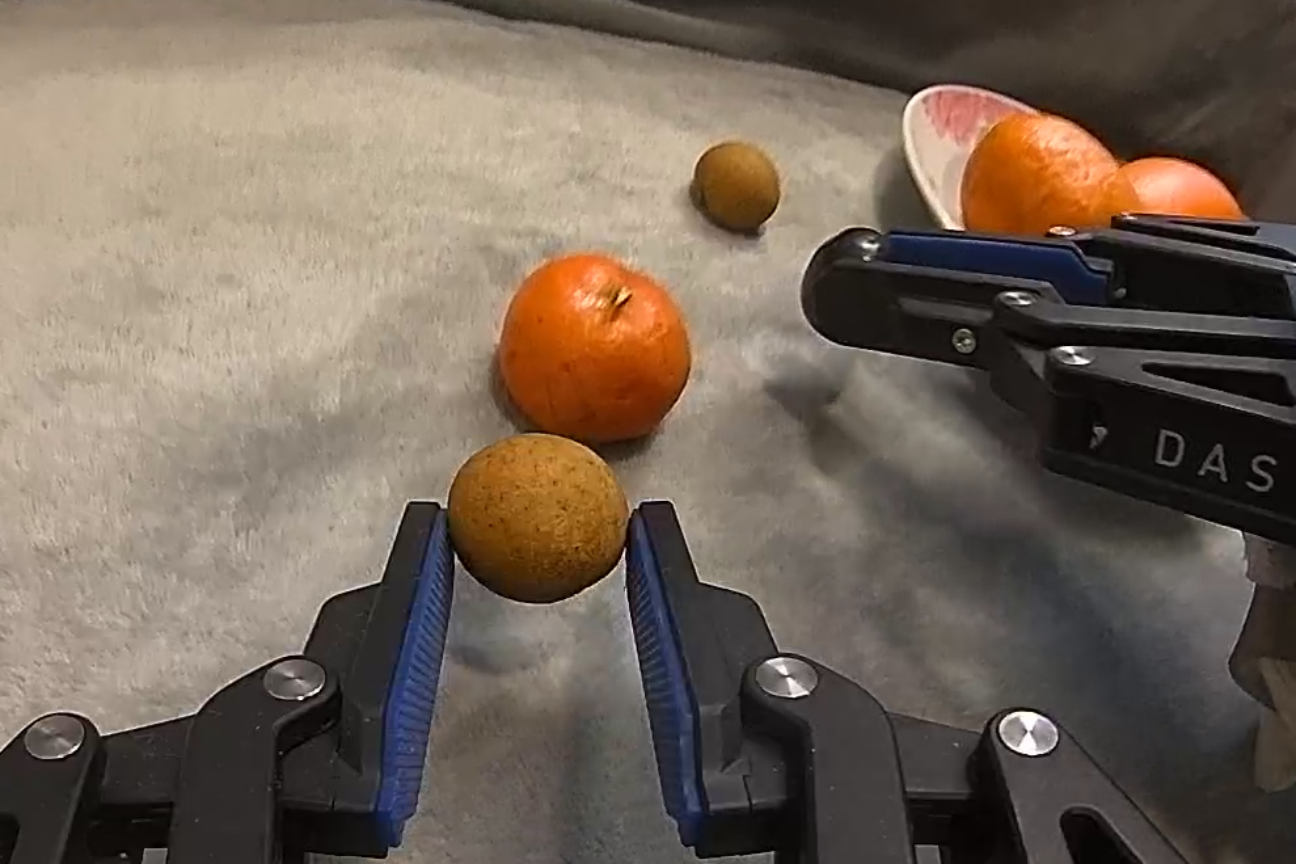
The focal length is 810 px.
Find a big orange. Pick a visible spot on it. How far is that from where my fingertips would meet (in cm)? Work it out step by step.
Where the fingertips would meet: at (537, 528), depth: about 13.1 cm
Big orange: at (595, 355), depth: about 15.5 cm
Forward = object depth - fingertip depth = 15.5 - 13.1 = 2.4 cm
Right of the fingertips: about 1.1 cm
Down from the fingertips: about -2.8 cm
Straight-line distance = sqrt(forward^2 + right^2 + down^2) = sqrt(2.4^2 + 1.1^2 + (-2.8)^2) = 3.8 cm
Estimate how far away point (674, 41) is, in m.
0.317
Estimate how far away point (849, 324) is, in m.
0.168
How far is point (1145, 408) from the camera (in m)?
0.090
